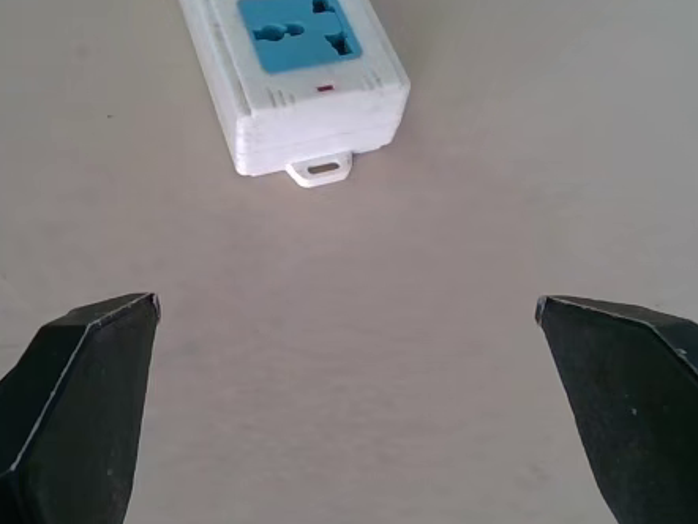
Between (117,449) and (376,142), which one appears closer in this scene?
(117,449)

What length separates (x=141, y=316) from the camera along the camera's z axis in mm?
94

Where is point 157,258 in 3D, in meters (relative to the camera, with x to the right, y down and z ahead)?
(-0.063, -0.001, 0.200)

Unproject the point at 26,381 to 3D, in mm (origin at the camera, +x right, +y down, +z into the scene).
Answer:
(-35, 13, 66)

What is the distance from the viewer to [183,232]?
205 millimetres

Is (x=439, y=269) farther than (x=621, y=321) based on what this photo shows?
Yes

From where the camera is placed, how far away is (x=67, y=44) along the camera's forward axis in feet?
0.756

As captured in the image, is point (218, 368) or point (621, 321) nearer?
point (621, 321)

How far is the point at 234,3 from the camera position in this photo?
8.04 inches

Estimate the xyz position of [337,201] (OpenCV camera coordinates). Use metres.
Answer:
(-0.005, -0.022, 0.222)

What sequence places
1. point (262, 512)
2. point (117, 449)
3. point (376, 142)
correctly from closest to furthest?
point (117, 449)
point (262, 512)
point (376, 142)

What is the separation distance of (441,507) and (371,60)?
0.140 metres

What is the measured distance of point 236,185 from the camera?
0.710 ft

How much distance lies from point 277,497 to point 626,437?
118mm

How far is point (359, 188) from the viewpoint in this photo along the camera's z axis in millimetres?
226

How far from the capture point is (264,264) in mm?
206

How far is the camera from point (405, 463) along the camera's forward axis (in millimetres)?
187

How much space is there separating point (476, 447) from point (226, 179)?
0.120 meters

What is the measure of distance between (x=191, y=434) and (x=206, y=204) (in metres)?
0.077

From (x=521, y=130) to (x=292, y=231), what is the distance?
0.343ft

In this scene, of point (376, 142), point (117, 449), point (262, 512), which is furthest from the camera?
point (376, 142)

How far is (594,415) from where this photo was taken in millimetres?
88

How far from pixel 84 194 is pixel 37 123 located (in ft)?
0.116
